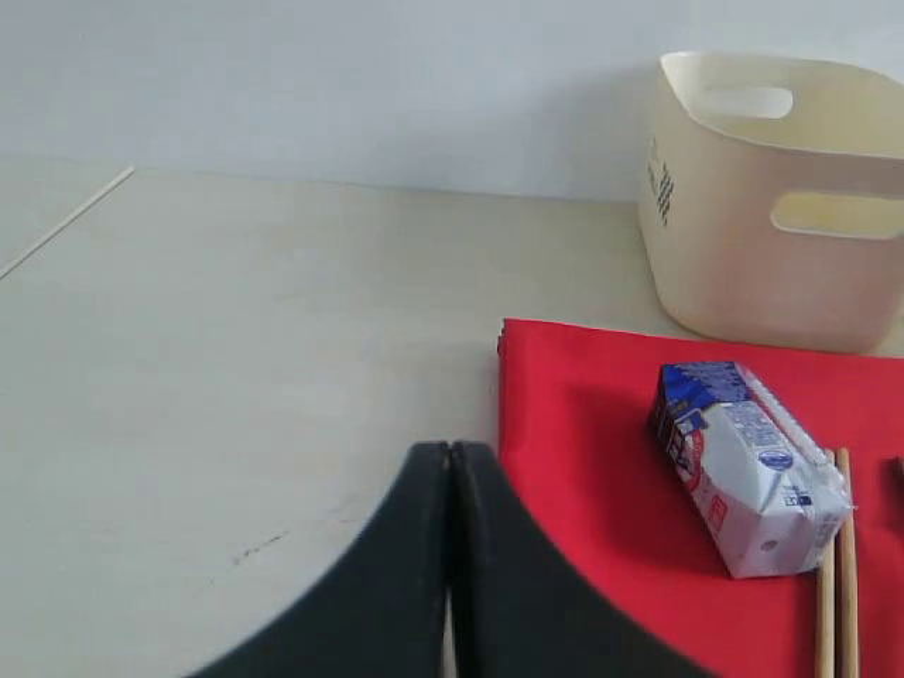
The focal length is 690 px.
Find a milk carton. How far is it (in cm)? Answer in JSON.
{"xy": [743, 472], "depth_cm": 31.2}
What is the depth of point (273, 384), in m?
0.429
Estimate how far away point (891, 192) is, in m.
0.395
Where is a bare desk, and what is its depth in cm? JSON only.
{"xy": [213, 355], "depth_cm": 45.2}
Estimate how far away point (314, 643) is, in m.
0.062
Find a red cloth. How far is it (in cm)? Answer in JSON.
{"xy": [593, 466], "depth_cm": 36.8}
